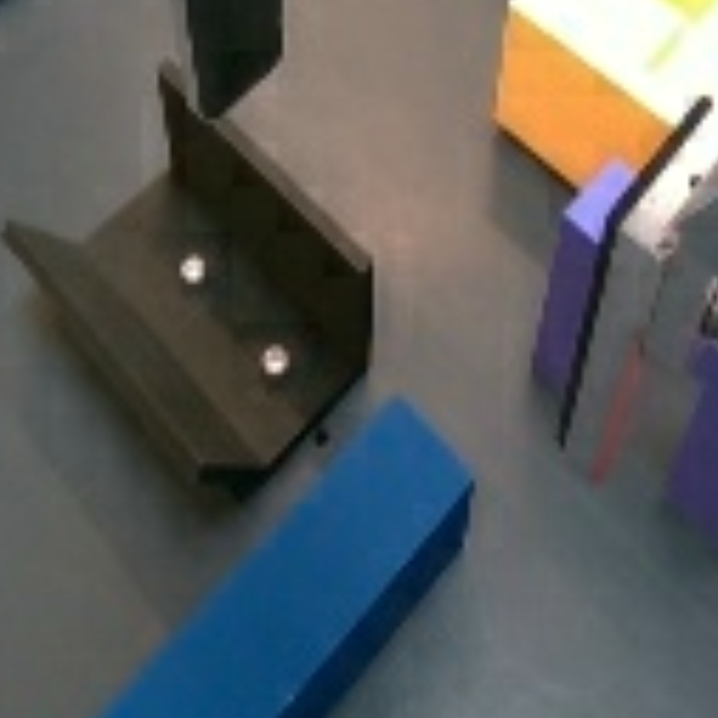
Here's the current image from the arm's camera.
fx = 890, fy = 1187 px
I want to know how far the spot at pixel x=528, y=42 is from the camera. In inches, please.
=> 15.0 in
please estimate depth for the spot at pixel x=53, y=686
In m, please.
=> 0.297 m
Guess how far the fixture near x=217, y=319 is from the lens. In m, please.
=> 0.360 m
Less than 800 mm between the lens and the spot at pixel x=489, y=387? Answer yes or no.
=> yes
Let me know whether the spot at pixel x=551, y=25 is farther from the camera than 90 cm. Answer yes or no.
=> no
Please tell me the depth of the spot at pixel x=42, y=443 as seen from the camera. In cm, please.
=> 34.1 cm
